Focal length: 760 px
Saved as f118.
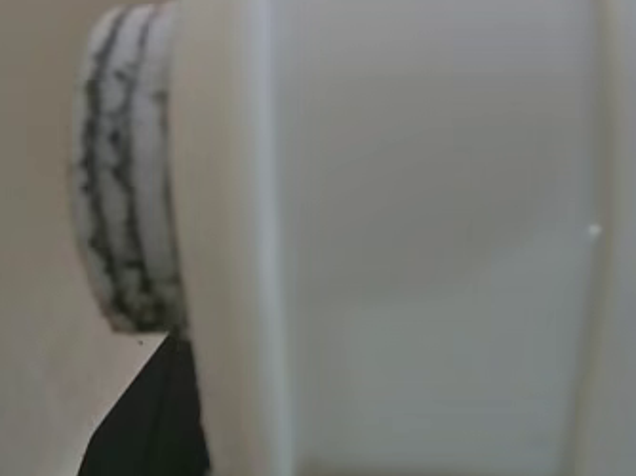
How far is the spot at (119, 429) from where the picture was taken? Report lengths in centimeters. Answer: 7.0 cm
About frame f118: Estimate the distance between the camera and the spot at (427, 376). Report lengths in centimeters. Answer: 5.5 cm
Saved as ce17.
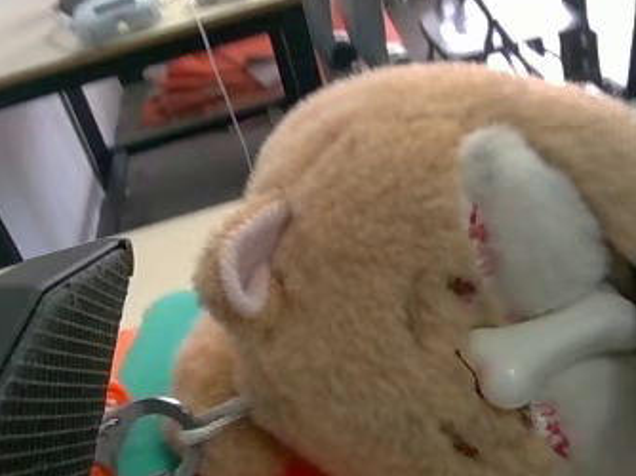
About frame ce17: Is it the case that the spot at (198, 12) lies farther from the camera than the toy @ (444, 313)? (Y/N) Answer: Y
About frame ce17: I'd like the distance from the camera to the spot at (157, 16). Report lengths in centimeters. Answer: 119.9 cm
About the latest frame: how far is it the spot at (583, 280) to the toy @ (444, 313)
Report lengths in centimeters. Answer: 1.9 cm
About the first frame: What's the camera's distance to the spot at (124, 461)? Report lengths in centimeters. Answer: 6.7 cm
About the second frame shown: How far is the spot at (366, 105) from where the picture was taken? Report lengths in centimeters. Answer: 11.0 cm
